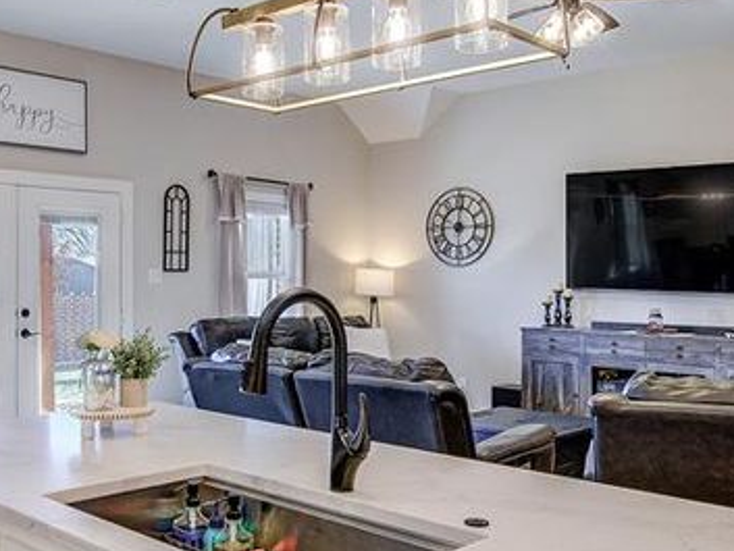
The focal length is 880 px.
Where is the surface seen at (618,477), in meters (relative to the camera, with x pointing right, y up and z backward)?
(0.78, -0.64, -2.92)

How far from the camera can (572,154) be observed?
7118 millimetres

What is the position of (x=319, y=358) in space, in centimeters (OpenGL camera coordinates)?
(-24, -38, -403)

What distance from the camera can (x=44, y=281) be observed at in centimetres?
569

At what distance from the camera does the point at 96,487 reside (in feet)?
5.74

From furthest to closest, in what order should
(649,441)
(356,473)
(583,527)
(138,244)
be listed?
1. (138,244)
2. (649,441)
3. (356,473)
4. (583,527)

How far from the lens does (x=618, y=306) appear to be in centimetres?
689

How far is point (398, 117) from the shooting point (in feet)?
25.7

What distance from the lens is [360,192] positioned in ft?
27.3

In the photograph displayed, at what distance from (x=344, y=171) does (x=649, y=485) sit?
5547 mm

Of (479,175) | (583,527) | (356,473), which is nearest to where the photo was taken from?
(583,527)

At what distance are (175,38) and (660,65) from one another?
3.52 m

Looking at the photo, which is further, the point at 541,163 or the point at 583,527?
the point at 541,163

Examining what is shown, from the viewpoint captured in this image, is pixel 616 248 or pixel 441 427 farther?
pixel 616 248

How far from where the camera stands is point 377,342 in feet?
24.7

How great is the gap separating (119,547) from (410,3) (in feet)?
4.19

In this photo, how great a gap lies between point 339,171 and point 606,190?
7.81ft

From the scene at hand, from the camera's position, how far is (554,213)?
7.20m

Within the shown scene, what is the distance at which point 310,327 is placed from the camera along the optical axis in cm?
640

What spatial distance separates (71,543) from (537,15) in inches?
153

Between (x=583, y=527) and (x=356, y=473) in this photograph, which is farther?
(x=356, y=473)

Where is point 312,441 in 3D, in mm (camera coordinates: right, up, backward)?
(-146, -421, -2224)

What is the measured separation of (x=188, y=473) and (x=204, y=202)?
5.02m
